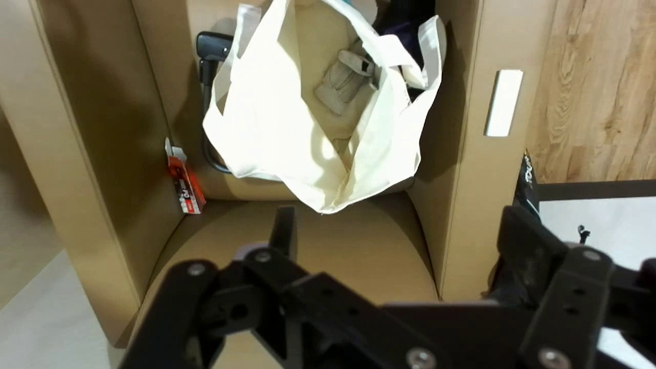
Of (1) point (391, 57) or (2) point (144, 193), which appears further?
(2) point (144, 193)

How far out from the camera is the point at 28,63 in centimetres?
50.3

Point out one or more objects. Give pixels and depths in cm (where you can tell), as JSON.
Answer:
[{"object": "black bent rod", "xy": [207, 71]}, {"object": "power bank", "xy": [504, 104], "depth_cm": 52.1}, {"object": "red-and-white packet", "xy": [187, 185], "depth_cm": 84.7}]

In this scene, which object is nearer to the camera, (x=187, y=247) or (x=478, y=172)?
(x=478, y=172)

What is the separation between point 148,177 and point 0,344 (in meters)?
0.614

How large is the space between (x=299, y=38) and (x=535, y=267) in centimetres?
64.8

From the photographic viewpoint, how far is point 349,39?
69.3 centimetres

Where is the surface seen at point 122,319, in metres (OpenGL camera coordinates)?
(-0.404, -0.261, -0.732)

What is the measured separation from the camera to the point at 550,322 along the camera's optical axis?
0.263 ft

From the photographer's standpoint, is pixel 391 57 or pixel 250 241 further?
pixel 250 241

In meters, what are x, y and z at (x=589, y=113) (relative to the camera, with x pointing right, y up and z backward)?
(0.853, 0.239, -1.241)

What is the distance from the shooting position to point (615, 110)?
1237 millimetres

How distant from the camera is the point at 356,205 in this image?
0.874 m

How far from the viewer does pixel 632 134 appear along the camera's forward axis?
1.274m

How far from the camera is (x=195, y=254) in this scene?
0.770m

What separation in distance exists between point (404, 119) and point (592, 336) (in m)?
0.377

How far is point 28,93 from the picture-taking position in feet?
1.711

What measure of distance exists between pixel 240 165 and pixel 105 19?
1.219 ft
